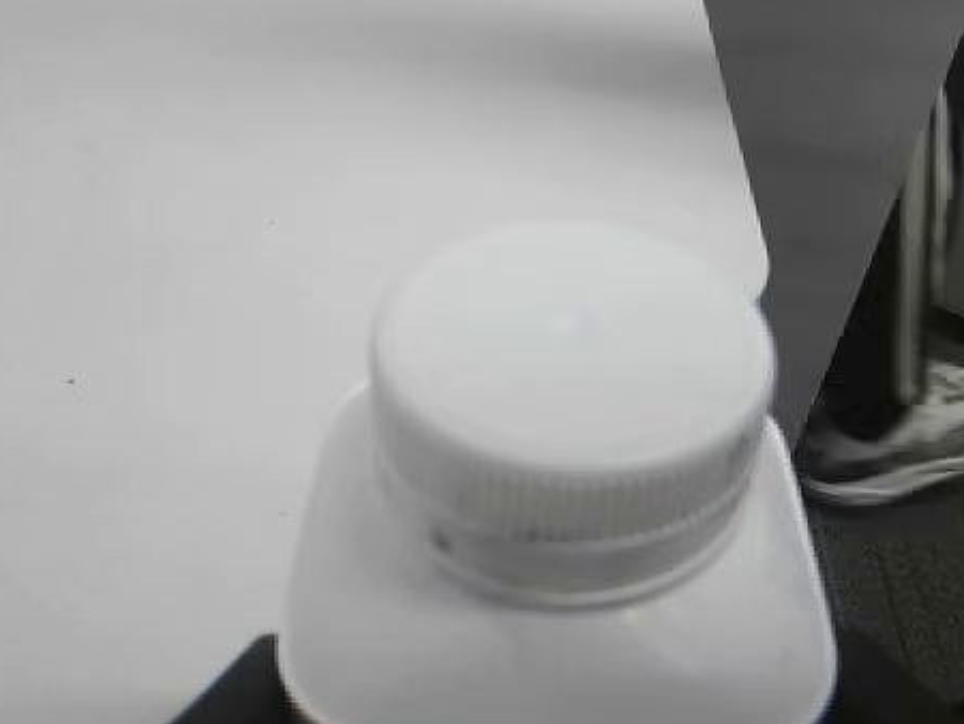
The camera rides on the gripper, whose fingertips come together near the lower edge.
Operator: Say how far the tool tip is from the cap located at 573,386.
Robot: Distance is 4.5 cm.
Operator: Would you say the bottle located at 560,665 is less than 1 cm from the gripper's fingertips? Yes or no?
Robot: No.
